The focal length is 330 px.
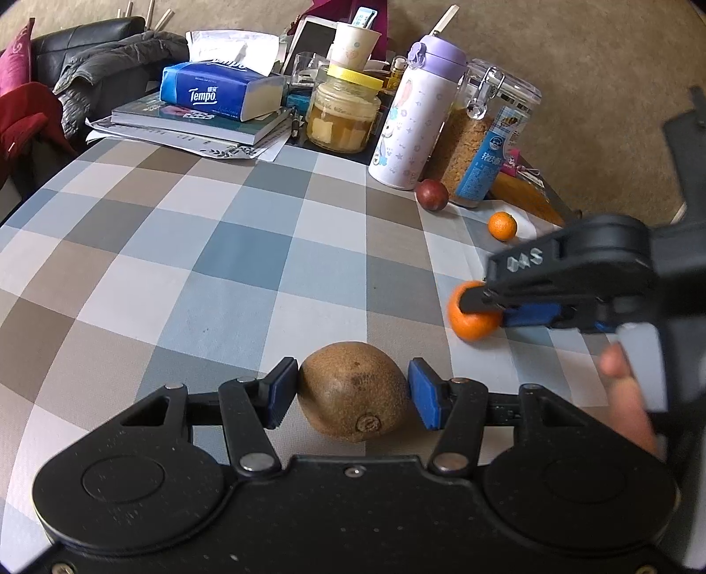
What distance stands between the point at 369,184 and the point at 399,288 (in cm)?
16.8

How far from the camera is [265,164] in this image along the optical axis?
34.1cm

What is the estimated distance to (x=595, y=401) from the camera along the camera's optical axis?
0.773ft

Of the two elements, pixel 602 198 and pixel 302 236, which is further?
pixel 602 198

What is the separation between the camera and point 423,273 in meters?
0.283

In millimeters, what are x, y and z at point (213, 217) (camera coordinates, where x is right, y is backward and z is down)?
(-119, -253, -59)

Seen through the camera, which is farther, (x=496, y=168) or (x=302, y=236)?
(x=496, y=168)

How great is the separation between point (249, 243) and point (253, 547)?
0.757ft

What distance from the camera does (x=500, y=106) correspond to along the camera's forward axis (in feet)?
1.011

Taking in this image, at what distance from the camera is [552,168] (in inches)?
56.67

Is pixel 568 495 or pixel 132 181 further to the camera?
pixel 132 181

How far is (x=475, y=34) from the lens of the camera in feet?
3.418

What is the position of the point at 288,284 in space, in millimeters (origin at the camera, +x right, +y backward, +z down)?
(-47, -228, -2)

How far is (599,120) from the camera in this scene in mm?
1207

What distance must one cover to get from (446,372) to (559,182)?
1.772 metres

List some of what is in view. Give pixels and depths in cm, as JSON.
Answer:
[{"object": "dark red fruit", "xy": [431, 194], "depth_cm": 35.4}, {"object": "brown kiwi", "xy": [353, 391], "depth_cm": 13.0}, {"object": "checked tablecloth", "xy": [212, 265], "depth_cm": 21.8}]

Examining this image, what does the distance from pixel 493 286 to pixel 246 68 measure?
41.9 centimetres

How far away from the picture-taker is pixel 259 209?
0.278 meters
